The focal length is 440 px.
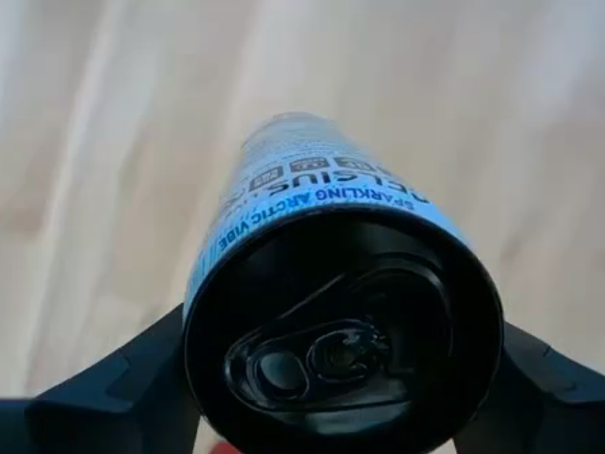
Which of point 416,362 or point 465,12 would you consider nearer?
point 416,362

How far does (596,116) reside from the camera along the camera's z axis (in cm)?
35.1

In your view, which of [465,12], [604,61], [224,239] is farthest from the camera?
[604,61]

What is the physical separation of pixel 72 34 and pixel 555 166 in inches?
14.11

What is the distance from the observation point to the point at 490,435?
0.237 ft

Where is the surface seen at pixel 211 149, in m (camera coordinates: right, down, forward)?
(-0.063, -0.053, 0.297)

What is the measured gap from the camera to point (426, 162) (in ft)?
1.079

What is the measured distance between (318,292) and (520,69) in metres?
0.328

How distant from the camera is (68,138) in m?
0.277

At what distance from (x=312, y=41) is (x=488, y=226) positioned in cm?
19.0

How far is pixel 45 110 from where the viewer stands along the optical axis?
272mm

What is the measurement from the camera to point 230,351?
0.243 ft

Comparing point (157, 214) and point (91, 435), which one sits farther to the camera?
point (157, 214)

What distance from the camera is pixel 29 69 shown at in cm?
26.7

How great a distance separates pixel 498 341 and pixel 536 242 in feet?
1.041

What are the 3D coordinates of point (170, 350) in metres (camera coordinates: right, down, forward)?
(-0.023, 0.021, 0.073)

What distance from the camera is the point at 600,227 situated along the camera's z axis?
365mm

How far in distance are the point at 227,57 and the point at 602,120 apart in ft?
0.942

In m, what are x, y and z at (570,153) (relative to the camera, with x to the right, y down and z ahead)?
(0.204, -0.056, 0.351)

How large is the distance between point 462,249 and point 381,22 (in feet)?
0.918

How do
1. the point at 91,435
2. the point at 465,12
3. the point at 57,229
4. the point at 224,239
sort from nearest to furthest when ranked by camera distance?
the point at 91,435
the point at 224,239
the point at 57,229
the point at 465,12

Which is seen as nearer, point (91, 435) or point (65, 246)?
point (91, 435)

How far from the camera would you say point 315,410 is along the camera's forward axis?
7.8 centimetres
